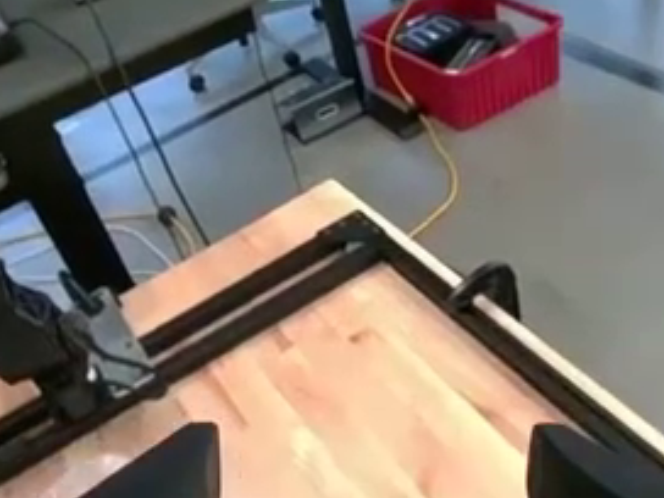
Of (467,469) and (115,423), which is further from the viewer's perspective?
(115,423)

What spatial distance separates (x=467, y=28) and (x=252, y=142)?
849 millimetres

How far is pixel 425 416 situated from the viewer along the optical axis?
2.351 feet

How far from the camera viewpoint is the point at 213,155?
115.68 inches

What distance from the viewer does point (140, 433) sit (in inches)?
30.90

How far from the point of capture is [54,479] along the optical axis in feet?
2.498

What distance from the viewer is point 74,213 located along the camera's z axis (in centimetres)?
107.2

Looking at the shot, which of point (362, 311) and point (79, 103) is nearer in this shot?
point (362, 311)

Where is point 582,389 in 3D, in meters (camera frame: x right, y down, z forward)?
(0.216, 0.123, 0.684)

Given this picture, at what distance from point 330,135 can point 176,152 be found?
609mm

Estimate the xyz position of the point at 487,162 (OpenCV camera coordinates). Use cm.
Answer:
(47.1, -26.0, 247.7)

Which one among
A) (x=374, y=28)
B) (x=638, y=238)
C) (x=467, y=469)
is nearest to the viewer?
(x=467, y=469)

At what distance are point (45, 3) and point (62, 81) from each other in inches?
11.34

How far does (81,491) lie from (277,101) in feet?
8.211

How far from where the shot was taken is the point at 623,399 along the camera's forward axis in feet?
5.543

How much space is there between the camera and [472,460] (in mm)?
667

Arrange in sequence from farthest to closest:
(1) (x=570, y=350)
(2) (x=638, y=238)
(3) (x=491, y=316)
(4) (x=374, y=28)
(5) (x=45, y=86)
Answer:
1. (4) (x=374, y=28)
2. (2) (x=638, y=238)
3. (1) (x=570, y=350)
4. (5) (x=45, y=86)
5. (3) (x=491, y=316)

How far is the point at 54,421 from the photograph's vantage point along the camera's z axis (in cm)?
80.8

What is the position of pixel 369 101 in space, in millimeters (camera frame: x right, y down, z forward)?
(131, -524, 2906)

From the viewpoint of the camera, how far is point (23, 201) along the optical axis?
1033mm

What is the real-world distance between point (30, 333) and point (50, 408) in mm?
157

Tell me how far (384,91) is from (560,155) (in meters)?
0.734

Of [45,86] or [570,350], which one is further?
[570,350]
